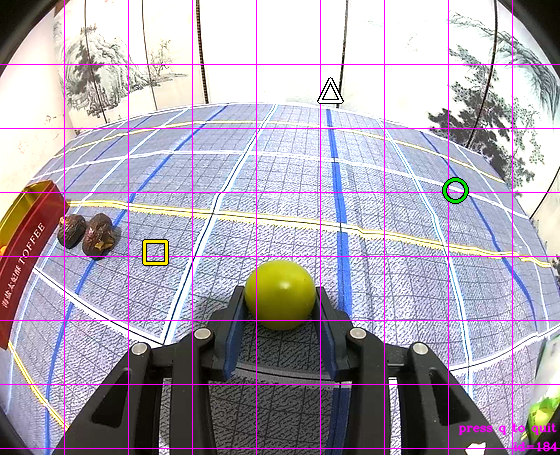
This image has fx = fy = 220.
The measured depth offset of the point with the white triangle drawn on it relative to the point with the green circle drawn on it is 38.0 cm.
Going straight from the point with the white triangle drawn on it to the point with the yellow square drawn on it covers 72.9 cm.
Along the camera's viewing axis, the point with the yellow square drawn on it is 14.8 cm out.
